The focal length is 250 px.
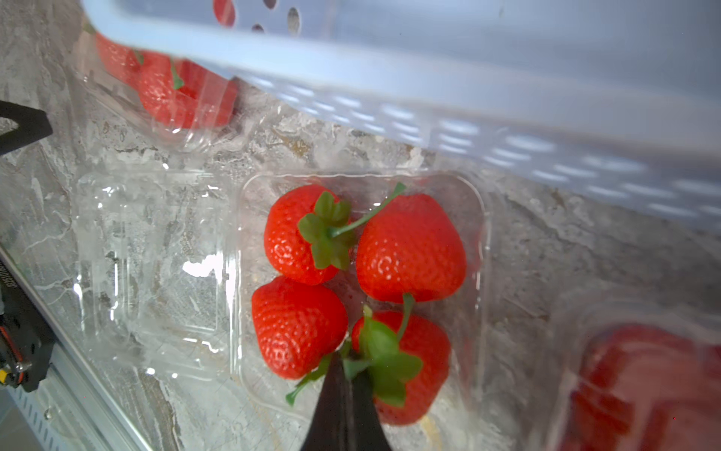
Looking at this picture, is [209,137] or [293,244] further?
[209,137]

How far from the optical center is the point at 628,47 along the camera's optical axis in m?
0.087

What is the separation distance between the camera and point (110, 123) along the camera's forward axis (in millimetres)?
192

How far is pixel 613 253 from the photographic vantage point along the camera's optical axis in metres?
0.092

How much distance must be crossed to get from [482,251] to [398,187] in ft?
0.143

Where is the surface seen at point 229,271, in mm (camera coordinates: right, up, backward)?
(-73, -28, -158)

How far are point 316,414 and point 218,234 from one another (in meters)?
0.124

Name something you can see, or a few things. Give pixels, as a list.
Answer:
- green cap [382, 351]

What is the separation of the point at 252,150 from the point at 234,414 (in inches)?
6.19

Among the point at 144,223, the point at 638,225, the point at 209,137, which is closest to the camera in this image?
the point at 638,225

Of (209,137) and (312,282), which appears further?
(209,137)

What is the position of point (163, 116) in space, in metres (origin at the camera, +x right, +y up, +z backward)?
(-0.094, 0.051, -0.130)

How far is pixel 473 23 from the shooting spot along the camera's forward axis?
103mm

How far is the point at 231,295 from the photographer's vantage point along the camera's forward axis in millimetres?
159

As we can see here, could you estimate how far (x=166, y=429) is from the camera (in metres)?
0.190

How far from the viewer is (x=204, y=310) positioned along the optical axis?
0.551ft

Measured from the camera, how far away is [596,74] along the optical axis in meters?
0.090
